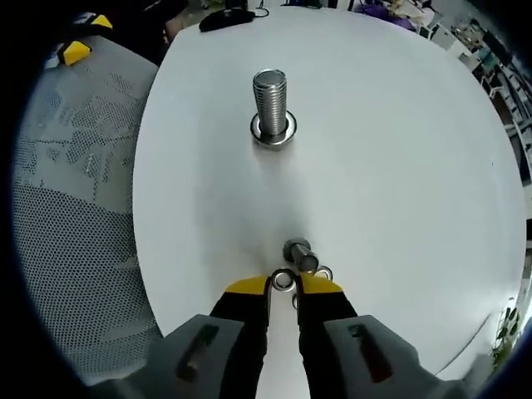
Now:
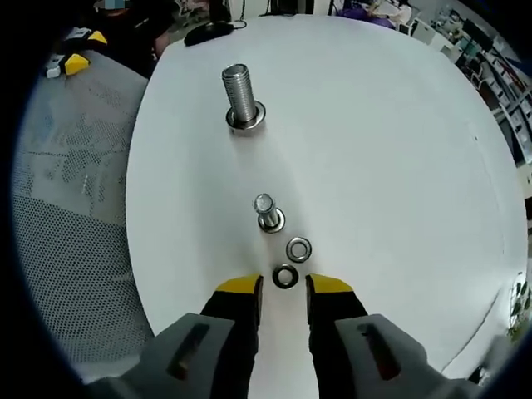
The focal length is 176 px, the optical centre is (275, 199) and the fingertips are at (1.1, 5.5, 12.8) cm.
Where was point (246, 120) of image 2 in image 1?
[274, 133]
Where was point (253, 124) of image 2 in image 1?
[282, 139]
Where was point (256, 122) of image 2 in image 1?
[285, 137]
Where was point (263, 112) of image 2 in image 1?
[294, 125]
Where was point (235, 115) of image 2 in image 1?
[262, 125]
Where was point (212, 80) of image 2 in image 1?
[229, 71]
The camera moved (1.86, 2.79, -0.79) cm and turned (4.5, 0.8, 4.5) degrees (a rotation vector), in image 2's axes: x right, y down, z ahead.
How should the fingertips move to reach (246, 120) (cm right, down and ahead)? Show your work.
Same point in image 1: (274, 133)
Lens distortion: too large to triangulate
Depth ~ 14.1 cm
Right of the camera ~ -2.6 cm
Down from the camera ~ -6.9 cm
Offset = (right, down, depth) - fingertips = (-2.6, -6.9, 14.1) - (1.1, 5.5, 12.8) = (-3.7, -12.4, 1.3) cm
Would closing now pinch that exact spot? no
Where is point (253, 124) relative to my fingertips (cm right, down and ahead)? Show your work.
Same point in image 1: (282, 139)
Lens distortion: too large to triangulate
Depth ~ 14.1 cm
Right of the camera ~ -1.9 cm
Down from the camera ~ -6.5 cm
Offset = (right, down, depth) - fingertips = (-1.9, -6.5, 14.1) - (1.1, 5.5, 12.8) = (-3.0, -12.0, 1.3) cm
Would closing now pinch that exact spot? no
